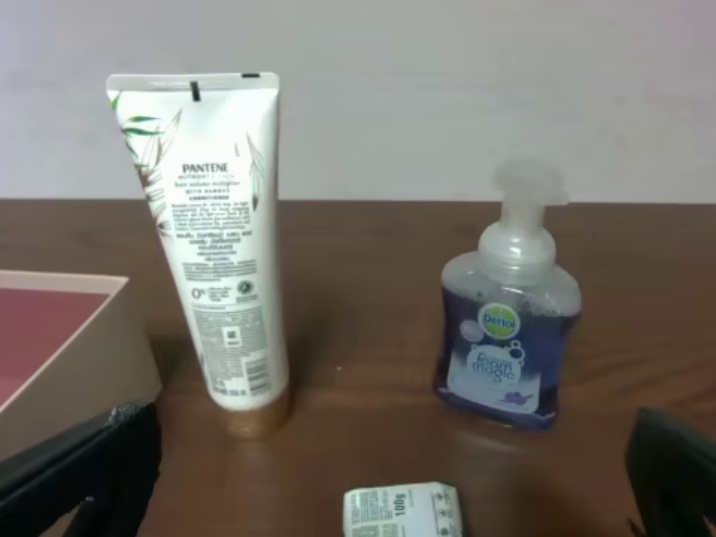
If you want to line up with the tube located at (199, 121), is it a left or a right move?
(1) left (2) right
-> (1)
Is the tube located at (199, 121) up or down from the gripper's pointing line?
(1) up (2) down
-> (1)
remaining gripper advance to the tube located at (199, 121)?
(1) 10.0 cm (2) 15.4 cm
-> (2)
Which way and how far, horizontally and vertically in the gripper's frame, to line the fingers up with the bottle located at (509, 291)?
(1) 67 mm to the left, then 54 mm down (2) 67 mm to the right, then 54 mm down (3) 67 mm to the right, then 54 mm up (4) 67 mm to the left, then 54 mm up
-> (2)
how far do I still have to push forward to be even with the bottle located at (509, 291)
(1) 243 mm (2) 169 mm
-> (2)
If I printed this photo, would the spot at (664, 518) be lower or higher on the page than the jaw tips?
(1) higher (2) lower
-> (2)
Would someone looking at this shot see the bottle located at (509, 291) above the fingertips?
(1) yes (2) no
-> (1)
